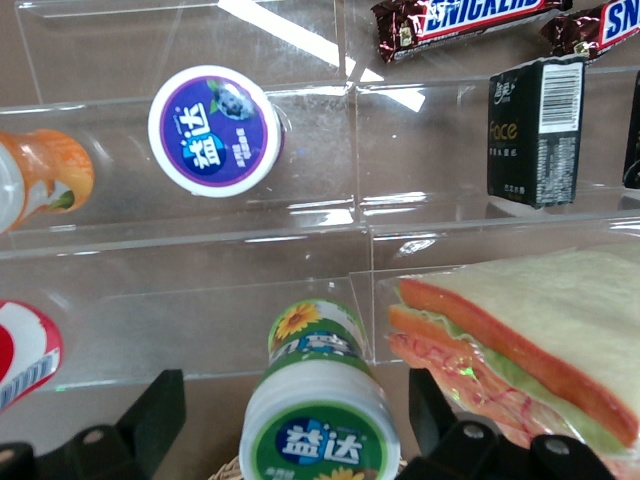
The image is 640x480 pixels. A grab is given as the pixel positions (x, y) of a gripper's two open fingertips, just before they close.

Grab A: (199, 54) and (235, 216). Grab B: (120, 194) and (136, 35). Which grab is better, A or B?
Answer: A

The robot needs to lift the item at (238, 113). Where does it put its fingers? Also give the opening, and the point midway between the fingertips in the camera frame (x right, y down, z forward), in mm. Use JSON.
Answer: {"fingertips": [[219, 211], [239, 55]], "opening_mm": 77, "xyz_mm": [-47, -52, 191]}

